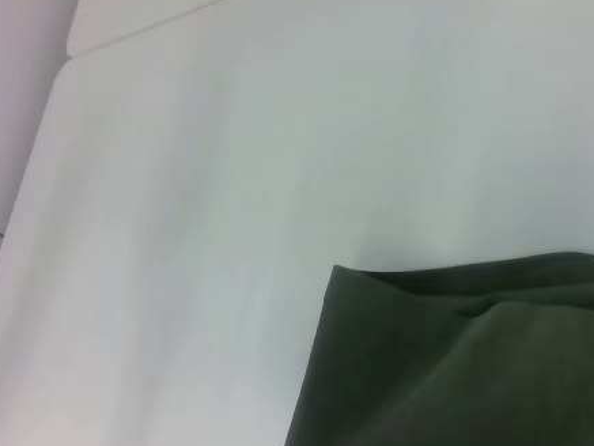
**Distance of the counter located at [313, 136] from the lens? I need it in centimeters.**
51.0cm

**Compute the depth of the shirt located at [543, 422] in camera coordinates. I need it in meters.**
0.300m

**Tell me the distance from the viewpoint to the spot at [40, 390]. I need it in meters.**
0.698m

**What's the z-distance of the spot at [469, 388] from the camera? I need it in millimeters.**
325mm

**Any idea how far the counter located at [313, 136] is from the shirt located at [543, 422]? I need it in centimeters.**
25.8cm

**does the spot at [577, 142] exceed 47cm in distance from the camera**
Nope

